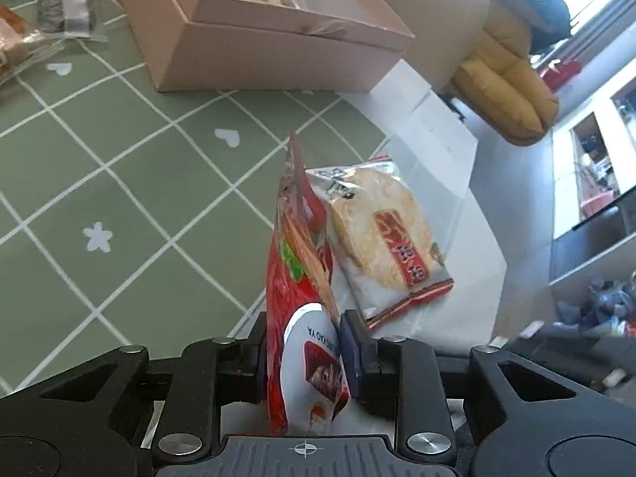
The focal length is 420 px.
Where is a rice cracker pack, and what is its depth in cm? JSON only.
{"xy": [381, 235], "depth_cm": 24.1}
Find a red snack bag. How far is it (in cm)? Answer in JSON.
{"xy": [299, 287], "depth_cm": 12.9}
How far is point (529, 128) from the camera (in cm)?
175.4
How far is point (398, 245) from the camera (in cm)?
24.5
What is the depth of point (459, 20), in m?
0.654
